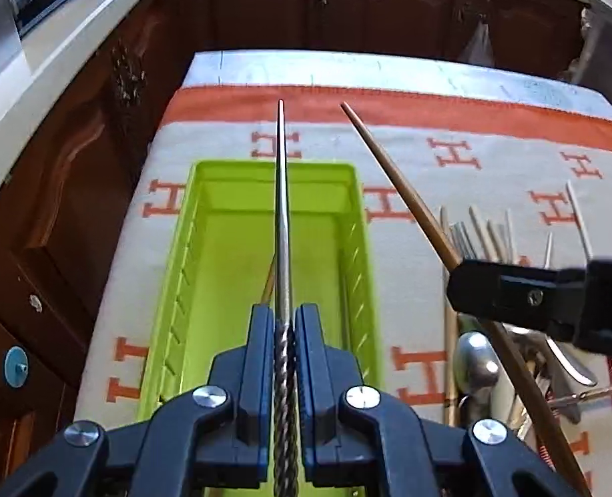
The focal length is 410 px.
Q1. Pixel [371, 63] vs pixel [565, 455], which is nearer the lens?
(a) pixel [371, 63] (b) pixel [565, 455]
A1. b

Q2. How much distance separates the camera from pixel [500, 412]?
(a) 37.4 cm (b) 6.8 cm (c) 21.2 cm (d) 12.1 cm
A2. c

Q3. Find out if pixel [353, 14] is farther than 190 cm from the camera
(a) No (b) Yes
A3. a

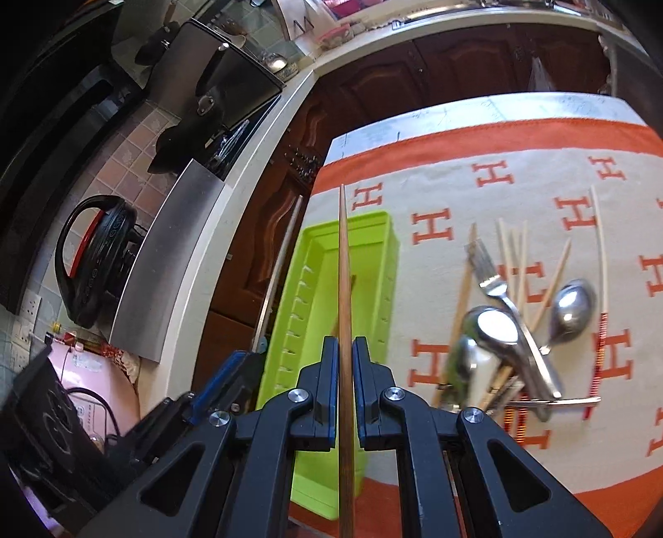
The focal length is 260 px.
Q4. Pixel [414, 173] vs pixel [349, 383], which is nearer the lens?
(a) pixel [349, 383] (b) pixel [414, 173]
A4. a

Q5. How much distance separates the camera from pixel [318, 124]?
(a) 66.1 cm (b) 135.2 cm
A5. a

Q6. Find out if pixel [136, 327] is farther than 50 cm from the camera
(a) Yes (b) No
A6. b

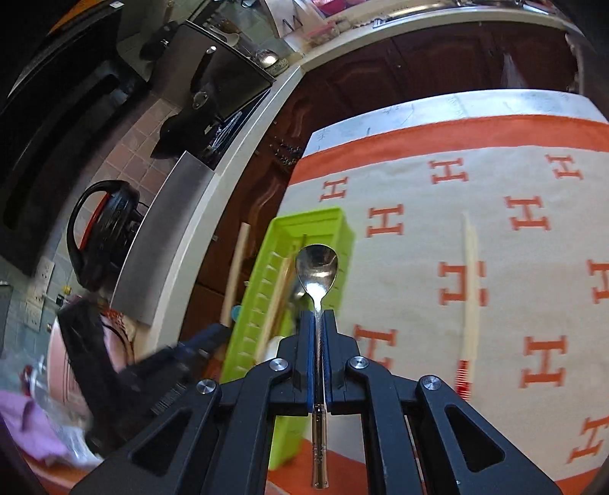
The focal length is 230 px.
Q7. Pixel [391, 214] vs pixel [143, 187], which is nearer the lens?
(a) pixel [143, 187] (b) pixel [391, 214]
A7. b

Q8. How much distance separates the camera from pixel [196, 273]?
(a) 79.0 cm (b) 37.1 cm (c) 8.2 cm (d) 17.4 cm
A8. b

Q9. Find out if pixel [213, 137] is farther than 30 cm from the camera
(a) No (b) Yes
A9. b

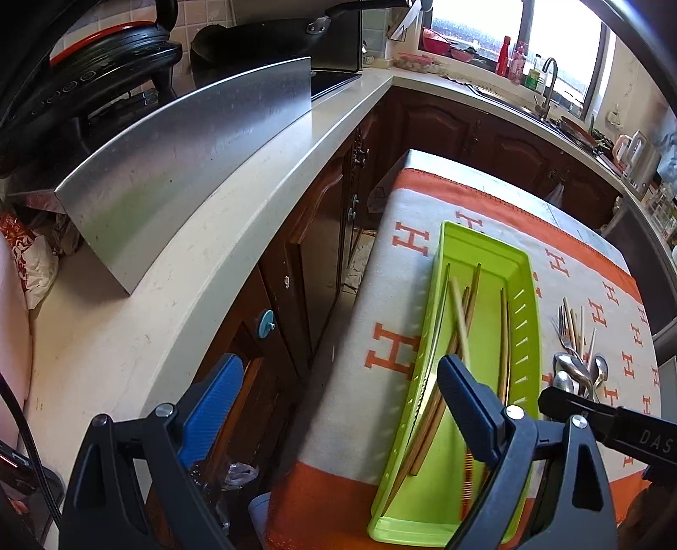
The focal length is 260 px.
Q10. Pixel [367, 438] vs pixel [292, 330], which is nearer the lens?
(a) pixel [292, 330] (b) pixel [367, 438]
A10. b

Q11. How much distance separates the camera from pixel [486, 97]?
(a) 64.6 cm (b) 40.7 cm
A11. a

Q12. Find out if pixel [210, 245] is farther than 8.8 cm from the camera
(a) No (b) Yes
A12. b

